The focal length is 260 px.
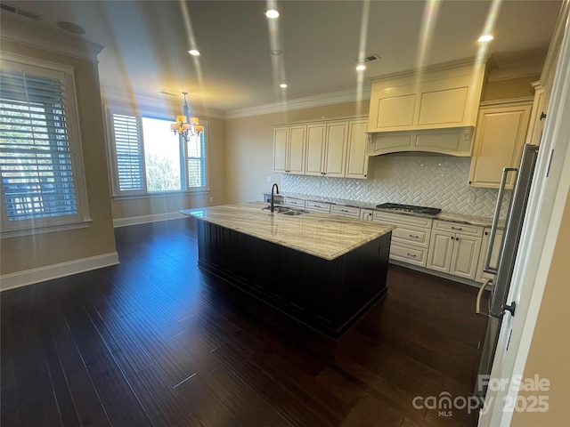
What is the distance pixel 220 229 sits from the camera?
3.24 metres

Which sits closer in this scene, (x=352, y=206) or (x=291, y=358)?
(x=291, y=358)

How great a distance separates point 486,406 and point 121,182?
21.1 feet

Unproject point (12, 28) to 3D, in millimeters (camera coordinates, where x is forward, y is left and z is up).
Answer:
(2648, 2825, 1928)

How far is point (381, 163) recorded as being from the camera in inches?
173

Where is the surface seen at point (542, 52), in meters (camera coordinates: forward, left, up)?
(2.78, -2.81, 1.75)

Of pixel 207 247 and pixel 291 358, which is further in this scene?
pixel 207 247

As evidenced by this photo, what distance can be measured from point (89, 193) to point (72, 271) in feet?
3.47

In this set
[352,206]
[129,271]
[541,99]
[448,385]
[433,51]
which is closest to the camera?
[448,385]

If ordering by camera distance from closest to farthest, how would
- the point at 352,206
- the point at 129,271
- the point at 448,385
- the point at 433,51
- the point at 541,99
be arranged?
the point at 448,385 < the point at 541,99 < the point at 433,51 < the point at 129,271 < the point at 352,206

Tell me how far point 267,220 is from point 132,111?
464 cm

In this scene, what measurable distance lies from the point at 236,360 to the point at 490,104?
154 inches

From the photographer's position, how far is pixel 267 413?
61.9 inches

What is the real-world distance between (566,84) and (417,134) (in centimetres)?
311

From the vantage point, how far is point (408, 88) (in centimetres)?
354

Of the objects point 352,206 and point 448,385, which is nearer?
point 448,385

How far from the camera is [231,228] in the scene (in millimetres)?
2590

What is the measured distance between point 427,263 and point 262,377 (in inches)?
113

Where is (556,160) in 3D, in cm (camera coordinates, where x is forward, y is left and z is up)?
(72, -77, 15)

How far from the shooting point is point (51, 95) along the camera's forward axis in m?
2.97

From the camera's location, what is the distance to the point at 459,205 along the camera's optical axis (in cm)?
368

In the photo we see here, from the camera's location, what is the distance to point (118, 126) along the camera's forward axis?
17.5ft

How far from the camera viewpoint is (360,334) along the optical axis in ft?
7.68
